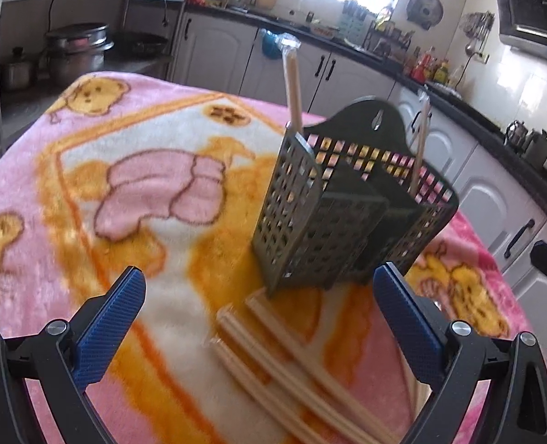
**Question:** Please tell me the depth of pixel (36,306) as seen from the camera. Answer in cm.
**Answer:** Roughly 14.4 cm.

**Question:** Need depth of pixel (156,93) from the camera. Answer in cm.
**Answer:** Roughly 46.6 cm.

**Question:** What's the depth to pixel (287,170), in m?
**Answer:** Roughly 0.210 m.

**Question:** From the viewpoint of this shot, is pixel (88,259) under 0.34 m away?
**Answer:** Yes.

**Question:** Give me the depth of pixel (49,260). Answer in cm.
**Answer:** Roughly 17.4 cm.

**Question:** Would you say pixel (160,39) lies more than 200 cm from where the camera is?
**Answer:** No.

